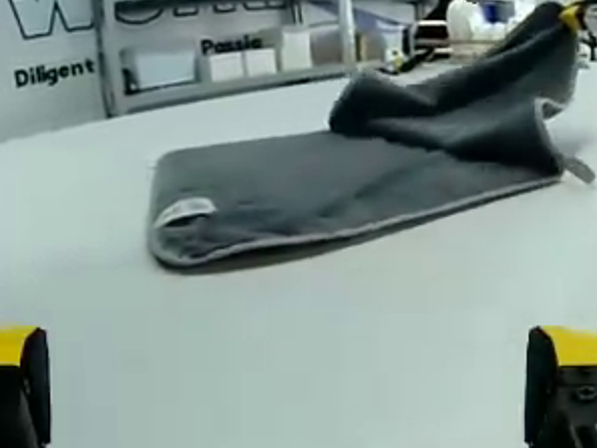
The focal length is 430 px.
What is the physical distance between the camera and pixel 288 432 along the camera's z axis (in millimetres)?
147

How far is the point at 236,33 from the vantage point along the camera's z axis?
2787mm

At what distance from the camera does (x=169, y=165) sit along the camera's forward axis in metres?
0.48

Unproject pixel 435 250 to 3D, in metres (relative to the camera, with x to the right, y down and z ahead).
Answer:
(0.086, 0.018, 0.261)

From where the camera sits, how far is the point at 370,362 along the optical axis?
7.02 inches

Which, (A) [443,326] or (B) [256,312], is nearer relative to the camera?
(A) [443,326]

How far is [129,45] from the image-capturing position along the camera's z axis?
2410mm

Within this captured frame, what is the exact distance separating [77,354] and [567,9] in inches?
23.40

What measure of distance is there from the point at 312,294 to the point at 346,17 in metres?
2.64

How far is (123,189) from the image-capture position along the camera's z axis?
0.43m

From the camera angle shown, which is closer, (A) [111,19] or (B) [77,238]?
(B) [77,238]

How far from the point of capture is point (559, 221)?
265 mm

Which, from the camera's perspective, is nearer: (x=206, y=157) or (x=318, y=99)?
(x=206, y=157)

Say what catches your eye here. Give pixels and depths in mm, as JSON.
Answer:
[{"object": "white table", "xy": [298, 370], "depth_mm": 178}]

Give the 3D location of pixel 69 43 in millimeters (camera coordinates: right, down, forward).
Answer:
(-1434, -1072, 2194)

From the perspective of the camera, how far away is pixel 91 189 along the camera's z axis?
0.44m

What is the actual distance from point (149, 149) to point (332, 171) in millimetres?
329

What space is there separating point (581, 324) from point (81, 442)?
0.22 meters
